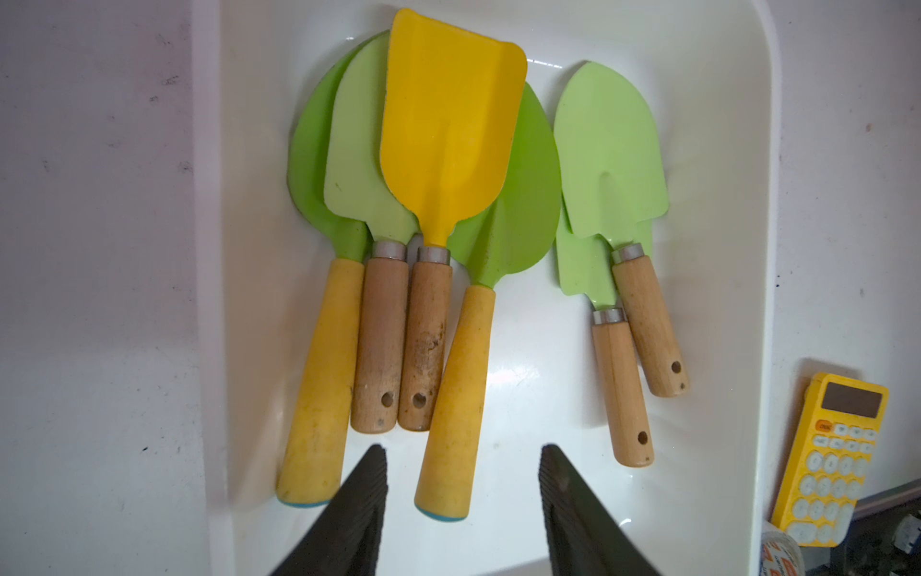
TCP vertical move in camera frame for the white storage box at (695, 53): up
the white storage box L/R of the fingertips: right
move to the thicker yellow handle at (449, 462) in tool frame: left 0.6 cm, down 4.4 cm and forward 3.2 cm
